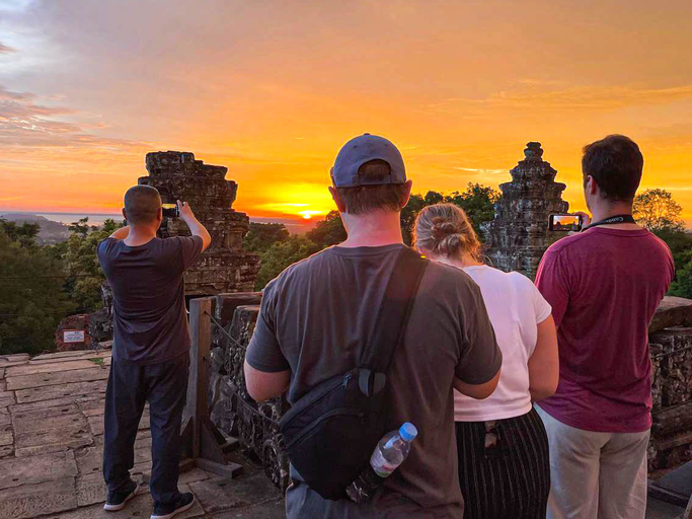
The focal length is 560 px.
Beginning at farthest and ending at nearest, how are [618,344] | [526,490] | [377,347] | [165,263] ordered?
[165,263] > [618,344] > [526,490] > [377,347]

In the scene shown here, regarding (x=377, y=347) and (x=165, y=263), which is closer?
(x=377, y=347)

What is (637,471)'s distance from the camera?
7.19ft

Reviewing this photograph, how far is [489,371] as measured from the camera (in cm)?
149

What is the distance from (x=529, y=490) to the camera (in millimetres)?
1778

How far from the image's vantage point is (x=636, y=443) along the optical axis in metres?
2.16

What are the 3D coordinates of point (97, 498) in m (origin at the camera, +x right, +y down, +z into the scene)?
(-1.51, 1.45, 3.43)

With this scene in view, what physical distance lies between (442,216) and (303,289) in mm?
758

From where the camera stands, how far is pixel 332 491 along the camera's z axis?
4.63 feet

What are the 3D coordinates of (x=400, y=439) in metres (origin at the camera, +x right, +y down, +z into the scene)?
(0.13, 0.44, 1.35)

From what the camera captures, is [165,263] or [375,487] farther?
[165,263]

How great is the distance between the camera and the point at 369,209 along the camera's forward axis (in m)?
1.49

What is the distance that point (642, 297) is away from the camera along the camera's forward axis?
209 centimetres

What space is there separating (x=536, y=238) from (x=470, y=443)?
1174 cm

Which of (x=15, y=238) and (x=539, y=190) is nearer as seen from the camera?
(x=539, y=190)

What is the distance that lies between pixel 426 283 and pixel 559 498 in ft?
4.29

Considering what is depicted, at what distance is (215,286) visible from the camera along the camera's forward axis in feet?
31.1

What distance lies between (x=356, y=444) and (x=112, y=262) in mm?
2146

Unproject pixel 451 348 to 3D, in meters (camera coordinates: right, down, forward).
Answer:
(0.27, 0.23, 1.42)

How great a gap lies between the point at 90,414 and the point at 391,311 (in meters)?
4.59

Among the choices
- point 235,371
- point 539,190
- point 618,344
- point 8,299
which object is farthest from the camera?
point 8,299

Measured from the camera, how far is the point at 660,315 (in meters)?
3.79

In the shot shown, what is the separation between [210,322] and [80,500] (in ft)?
4.24
